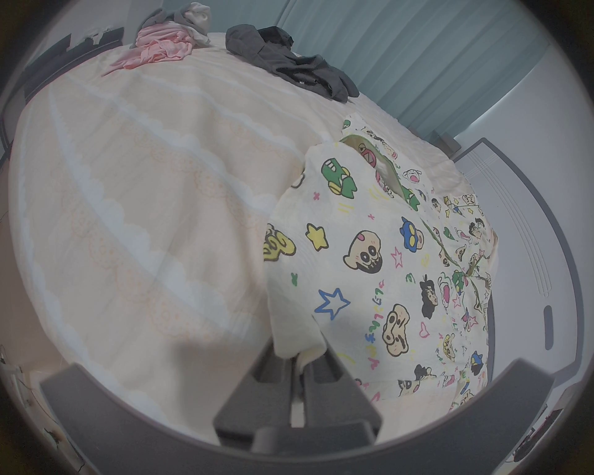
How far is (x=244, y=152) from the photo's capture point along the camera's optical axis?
0.130 m

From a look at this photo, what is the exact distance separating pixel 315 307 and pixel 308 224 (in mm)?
56

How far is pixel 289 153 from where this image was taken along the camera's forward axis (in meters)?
0.151

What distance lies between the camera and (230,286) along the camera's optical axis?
0.083 m

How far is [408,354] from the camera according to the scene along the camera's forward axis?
0.106m

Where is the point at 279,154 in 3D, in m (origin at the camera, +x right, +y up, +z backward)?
(-0.015, 0.082, -0.146)

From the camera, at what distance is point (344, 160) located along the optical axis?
0.553ft

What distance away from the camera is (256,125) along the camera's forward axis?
151 millimetres

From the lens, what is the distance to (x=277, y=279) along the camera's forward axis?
0.087 m

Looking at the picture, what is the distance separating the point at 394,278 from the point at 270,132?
7.74 inches

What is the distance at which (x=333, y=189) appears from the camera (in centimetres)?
14.7

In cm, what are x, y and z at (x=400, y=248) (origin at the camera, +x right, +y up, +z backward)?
(11.5, -1.2, -15.6)

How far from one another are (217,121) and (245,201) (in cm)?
10.4

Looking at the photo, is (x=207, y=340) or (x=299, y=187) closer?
(x=207, y=340)

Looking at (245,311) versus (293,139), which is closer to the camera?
(245,311)

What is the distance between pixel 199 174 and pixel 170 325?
0.327 ft

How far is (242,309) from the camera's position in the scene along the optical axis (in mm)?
80

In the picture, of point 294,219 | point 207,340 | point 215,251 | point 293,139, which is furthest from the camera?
point 293,139

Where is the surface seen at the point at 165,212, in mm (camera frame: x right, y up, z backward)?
(-81, 16, -82)

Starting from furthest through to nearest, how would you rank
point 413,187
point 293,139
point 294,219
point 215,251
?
point 413,187, point 293,139, point 294,219, point 215,251

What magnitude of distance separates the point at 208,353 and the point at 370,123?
1.859 ft

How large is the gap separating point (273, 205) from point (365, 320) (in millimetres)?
110
